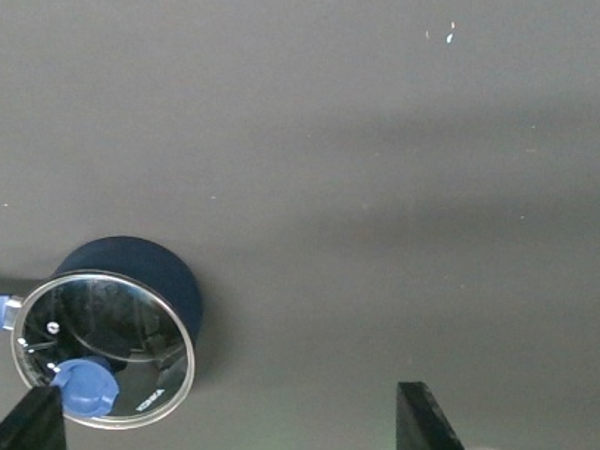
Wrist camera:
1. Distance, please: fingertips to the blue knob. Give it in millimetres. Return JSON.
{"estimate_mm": 405}
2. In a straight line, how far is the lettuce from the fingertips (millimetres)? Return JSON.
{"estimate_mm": null}
